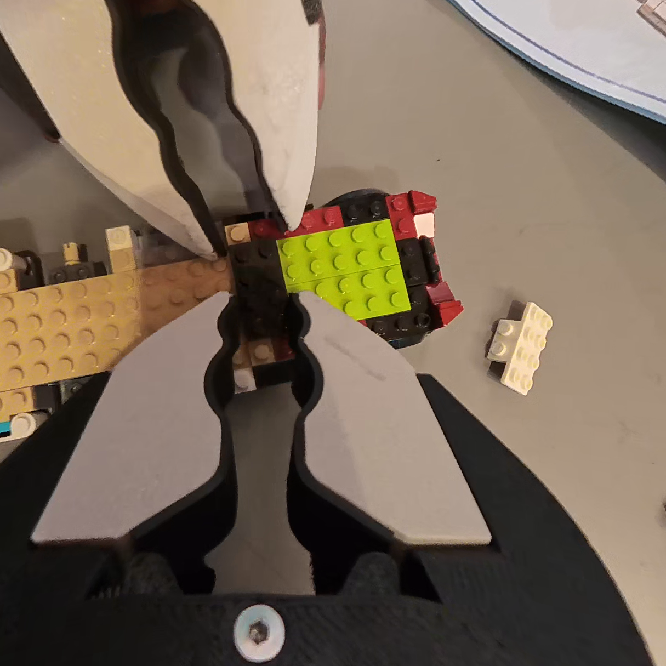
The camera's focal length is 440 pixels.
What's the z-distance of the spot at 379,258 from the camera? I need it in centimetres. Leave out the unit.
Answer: 15.4
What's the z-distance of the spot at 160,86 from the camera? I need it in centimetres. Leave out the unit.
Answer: 17.0
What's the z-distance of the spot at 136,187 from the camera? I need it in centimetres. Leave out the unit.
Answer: 11.6
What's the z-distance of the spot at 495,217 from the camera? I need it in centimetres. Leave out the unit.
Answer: 18.7
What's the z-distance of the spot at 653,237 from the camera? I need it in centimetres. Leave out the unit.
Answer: 19.5
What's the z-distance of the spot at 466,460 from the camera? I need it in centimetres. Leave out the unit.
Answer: 8.0
